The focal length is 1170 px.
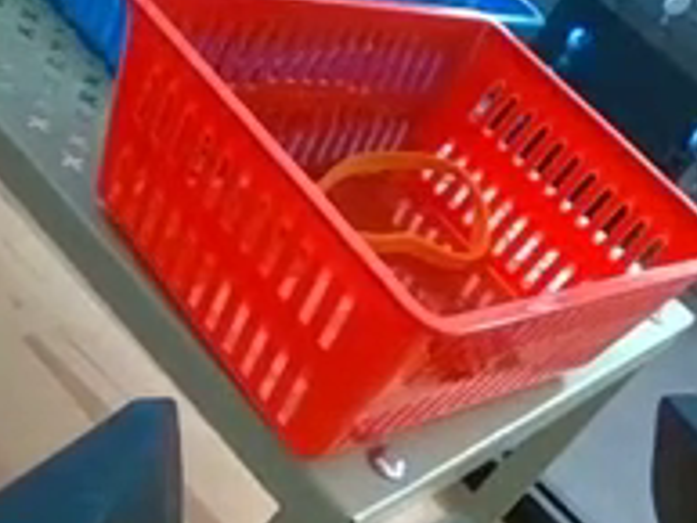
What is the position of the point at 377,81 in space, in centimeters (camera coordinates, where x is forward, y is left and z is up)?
(33.9, -0.8, 5.3)

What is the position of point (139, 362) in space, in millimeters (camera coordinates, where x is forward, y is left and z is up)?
(471, 85, -40)

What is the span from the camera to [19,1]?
0.351 meters

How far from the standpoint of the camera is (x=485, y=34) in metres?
0.361

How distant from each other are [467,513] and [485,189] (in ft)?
0.554

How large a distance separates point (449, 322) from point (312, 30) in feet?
0.371

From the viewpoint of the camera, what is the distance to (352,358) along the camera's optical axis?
0.233 meters

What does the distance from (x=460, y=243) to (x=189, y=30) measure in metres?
0.118

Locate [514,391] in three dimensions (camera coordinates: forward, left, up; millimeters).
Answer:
(313, -44, -34)

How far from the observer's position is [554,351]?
0.980 ft

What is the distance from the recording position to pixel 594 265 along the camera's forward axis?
13.48 inches

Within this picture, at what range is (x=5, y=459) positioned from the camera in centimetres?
39.8

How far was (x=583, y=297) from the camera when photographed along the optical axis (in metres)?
0.264

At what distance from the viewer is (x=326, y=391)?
241mm

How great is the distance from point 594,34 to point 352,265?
2.829 metres

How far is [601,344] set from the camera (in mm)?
325
